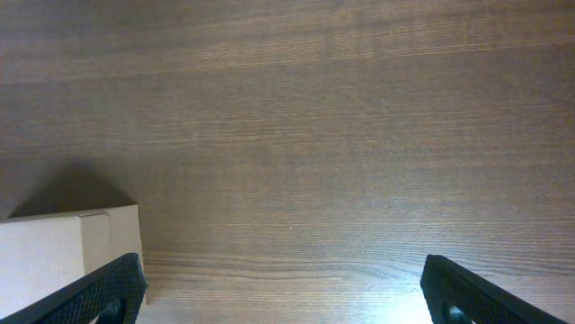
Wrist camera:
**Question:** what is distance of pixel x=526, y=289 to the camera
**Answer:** 34.0 cm

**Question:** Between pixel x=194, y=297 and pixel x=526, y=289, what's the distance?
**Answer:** 40.2 cm

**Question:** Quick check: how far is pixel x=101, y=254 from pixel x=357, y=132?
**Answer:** 32.0 cm

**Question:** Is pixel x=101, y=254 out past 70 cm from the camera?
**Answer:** no

